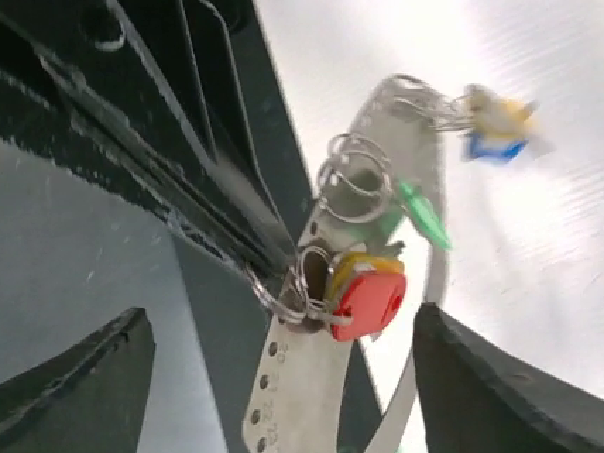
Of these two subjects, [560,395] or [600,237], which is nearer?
[560,395]

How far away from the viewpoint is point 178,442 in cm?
47.0

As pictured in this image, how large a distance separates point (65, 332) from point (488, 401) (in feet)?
1.65

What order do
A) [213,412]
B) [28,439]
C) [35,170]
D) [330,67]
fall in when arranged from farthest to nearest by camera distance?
[35,170]
[213,412]
[330,67]
[28,439]

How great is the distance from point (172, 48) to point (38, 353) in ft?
1.53

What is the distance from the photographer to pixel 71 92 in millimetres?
131

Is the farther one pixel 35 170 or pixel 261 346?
pixel 35 170

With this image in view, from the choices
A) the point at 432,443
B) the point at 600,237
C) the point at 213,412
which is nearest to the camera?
the point at 432,443

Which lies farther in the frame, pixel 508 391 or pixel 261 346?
pixel 261 346

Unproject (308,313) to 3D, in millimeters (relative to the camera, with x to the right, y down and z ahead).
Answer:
(2, 25, 176)

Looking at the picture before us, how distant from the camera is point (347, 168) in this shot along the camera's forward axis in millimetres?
189

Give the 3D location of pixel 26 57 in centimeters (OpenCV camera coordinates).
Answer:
(-5.7, -3.5, 12.5)

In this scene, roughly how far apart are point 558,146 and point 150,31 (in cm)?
27.5

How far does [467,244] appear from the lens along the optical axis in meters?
0.38

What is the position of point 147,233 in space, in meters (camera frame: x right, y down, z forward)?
(-0.126, 0.006, 0.493)

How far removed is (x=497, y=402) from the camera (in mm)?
89

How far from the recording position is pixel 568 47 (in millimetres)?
360

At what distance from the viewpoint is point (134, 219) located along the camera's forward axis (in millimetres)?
499

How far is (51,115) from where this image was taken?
0.13m

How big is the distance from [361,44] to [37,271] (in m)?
0.35

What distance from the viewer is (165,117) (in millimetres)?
137

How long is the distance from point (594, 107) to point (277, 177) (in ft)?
0.68

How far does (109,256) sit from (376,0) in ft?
0.96
